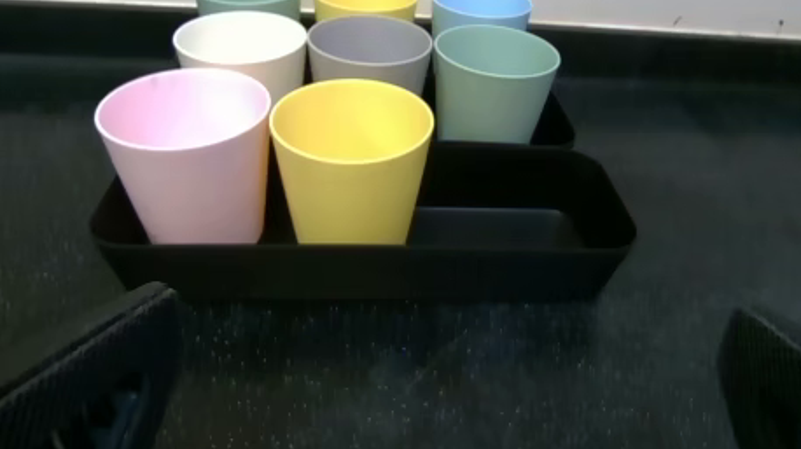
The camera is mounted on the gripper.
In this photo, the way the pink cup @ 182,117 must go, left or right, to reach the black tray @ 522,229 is right.
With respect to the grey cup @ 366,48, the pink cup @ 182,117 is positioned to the left in the frame.
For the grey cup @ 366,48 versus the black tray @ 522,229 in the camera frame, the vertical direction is up.
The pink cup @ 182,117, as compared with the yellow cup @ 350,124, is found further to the left in the image.
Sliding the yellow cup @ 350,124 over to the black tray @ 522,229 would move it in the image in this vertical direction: down.
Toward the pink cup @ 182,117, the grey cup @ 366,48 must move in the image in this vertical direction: down.
